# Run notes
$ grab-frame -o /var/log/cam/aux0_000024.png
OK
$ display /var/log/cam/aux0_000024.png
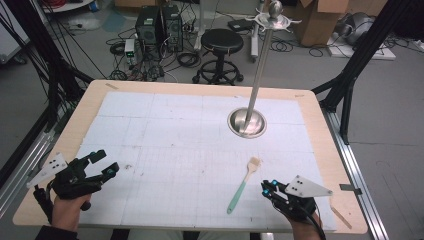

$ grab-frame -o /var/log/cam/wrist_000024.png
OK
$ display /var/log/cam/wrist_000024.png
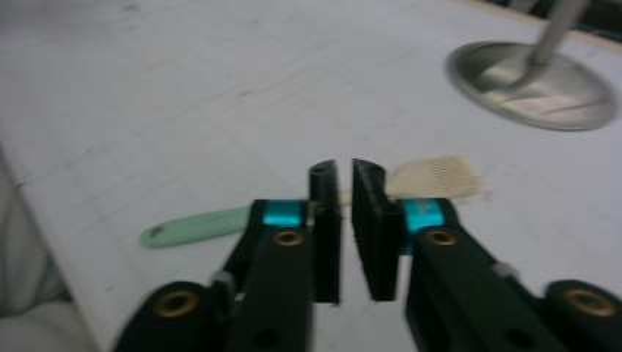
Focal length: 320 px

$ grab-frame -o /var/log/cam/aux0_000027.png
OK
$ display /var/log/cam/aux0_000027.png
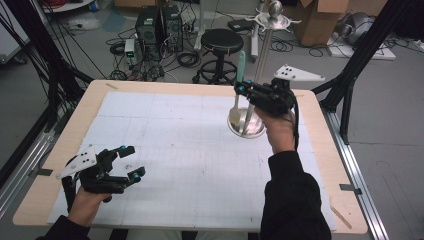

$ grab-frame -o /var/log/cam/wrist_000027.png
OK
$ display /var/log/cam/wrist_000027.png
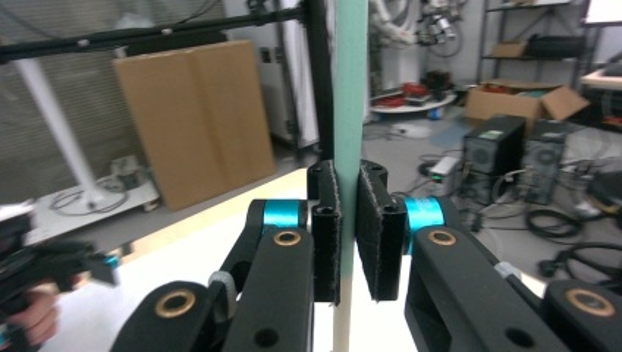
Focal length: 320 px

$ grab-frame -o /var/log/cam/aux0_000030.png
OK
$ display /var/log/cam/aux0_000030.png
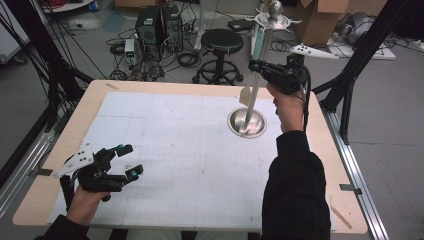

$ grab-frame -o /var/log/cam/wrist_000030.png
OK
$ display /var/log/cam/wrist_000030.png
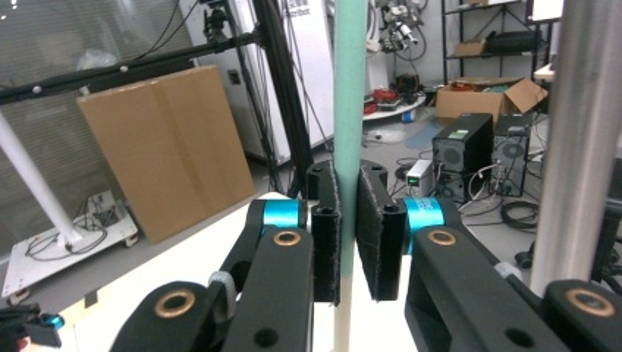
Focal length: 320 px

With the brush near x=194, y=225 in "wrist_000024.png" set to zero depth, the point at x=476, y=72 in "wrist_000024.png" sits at five inches.
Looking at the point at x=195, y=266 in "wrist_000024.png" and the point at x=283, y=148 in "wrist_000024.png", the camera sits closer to the point at x=195, y=266 in "wrist_000024.png".
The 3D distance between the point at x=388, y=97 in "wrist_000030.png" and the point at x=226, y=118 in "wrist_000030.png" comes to sixty-one inches.
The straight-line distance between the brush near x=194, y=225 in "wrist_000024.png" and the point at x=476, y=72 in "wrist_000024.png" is eleven inches.
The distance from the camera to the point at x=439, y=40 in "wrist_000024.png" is fourteen inches.
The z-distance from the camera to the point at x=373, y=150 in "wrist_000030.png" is ninety-eight inches.
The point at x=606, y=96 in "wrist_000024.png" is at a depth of eleven inches.
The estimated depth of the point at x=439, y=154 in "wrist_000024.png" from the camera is nine inches.
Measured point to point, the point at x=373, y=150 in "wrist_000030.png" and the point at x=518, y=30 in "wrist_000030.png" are sixty-two inches apart.
